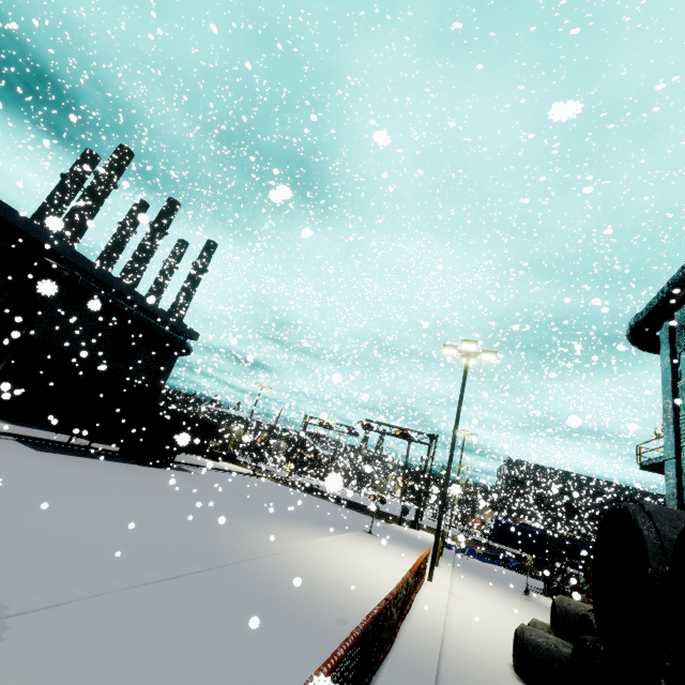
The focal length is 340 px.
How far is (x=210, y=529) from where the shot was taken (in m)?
12.0

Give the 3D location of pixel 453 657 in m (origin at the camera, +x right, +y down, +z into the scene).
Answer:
(2.44, 6.95, 7.55)

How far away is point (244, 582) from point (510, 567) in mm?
25506

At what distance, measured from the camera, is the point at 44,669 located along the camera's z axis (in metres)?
3.69

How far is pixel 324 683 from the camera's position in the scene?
146 centimetres

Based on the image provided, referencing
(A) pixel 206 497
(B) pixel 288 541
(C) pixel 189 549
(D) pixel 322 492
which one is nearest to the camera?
(C) pixel 189 549

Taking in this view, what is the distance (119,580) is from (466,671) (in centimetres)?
706

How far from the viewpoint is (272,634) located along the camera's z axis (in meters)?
5.86

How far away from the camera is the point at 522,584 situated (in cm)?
2038

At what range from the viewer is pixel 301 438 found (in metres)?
48.4

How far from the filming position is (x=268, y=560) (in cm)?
971

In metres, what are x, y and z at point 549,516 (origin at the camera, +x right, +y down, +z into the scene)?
(37.79, 31.74, 62.50)

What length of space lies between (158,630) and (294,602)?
3.31m

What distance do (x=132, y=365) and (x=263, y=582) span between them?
81.0ft

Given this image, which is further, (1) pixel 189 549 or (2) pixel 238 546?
(2) pixel 238 546

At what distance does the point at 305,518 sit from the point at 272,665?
16.6 m

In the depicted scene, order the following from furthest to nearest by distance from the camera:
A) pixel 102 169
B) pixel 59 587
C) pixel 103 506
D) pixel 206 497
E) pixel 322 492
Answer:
pixel 322 492
pixel 206 497
pixel 103 506
pixel 102 169
pixel 59 587

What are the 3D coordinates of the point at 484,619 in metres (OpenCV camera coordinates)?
(4.61, 8.99, 11.12)

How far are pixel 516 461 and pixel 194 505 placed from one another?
225 ft

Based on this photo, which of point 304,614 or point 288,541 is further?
point 288,541

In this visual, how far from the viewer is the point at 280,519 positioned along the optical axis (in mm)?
17781

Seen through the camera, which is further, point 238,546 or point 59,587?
point 238,546

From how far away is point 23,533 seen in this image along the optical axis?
7324mm
